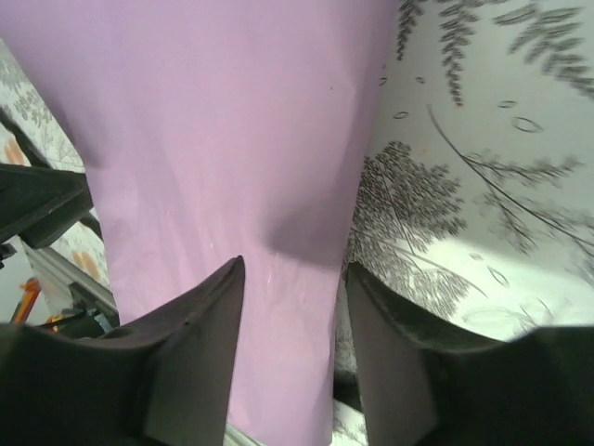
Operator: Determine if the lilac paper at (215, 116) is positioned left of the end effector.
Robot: yep
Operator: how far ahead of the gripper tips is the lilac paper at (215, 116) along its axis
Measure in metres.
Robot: 0.067
